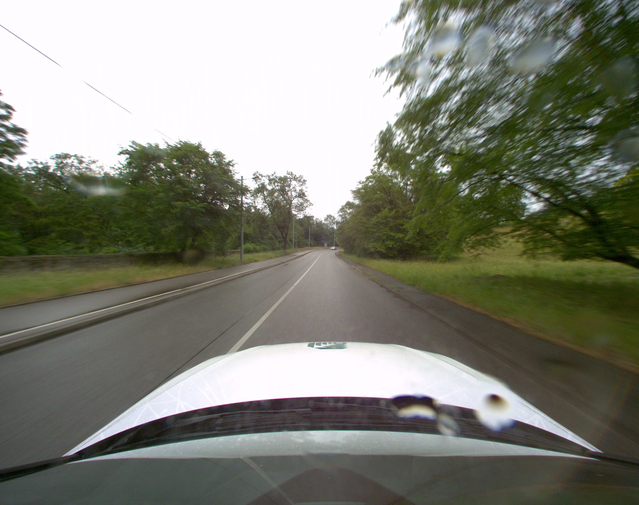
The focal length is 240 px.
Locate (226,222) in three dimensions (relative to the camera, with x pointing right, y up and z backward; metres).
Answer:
(-8.16, 2.38, -20.03)

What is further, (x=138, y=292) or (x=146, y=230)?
(x=146, y=230)

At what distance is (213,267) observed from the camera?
57.2 feet

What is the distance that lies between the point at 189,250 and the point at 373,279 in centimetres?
2072

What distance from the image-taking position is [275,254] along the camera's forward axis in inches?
1520

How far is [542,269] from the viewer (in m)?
14.4

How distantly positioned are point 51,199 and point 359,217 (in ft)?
140

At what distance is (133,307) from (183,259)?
15.9 meters

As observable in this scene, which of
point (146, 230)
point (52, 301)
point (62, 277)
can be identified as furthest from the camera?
point (146, 230)

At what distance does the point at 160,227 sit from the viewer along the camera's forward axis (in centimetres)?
1705

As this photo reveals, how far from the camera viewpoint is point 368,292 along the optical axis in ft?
29.7

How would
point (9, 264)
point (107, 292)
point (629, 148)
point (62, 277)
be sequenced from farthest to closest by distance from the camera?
point (9, 264) > point (62, 277) > point (107, 292) > point (629, 148)

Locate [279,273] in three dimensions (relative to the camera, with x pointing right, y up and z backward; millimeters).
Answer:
(-3000, -1500, -16055)

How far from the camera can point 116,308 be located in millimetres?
6159

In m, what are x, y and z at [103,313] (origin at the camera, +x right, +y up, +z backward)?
(-5.18, -1.45, -5.60)

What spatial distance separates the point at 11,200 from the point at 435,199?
26.2m

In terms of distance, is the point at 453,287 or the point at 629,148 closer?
the point at 629,148

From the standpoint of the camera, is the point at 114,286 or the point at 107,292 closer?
the point at 107,292

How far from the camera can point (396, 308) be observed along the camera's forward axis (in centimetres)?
653

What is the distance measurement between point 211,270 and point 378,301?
13.1m

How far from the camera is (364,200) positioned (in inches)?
1036

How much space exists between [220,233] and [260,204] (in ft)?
87.3

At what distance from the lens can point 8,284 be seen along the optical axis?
21.3 ft
